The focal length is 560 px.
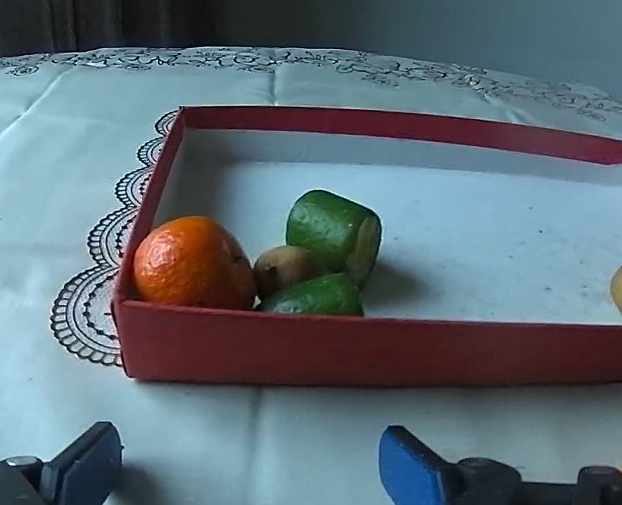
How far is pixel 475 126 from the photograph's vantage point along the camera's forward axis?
1.110 ft

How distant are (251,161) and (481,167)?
143 millimetres

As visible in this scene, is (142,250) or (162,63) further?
(162,63)

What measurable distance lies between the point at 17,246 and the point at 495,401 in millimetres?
219

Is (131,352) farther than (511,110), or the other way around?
(511,110)

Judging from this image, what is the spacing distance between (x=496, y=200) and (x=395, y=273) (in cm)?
10.8

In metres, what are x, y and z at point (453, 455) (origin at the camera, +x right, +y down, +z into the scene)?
(0.046, 0.063, 0.167)

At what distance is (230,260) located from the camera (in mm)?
185

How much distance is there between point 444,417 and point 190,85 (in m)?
0.372

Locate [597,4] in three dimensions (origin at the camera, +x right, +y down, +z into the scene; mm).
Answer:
(618, -536, 1010)

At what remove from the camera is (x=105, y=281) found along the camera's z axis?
0.745ft

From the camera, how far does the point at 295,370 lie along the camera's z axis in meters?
0.179

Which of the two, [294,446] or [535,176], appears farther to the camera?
[535,176]

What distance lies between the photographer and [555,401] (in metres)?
0.188

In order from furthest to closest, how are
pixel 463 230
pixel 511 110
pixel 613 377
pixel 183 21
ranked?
pixel 183 21
pixel 511 110
pixel 463 230
pixel 613 377

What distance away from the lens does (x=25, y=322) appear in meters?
0.199

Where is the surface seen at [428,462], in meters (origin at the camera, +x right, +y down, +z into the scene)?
(0.025, 0.042, 0.107)

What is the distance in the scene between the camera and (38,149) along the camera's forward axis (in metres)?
0.339

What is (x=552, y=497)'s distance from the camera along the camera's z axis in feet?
0.287

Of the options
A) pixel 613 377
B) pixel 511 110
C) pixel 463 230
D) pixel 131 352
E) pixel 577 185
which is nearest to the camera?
pixel 131 352

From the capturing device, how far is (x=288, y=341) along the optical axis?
17.0 centimetres

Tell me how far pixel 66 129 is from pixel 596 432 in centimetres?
37.1

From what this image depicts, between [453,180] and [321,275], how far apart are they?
0.558ft
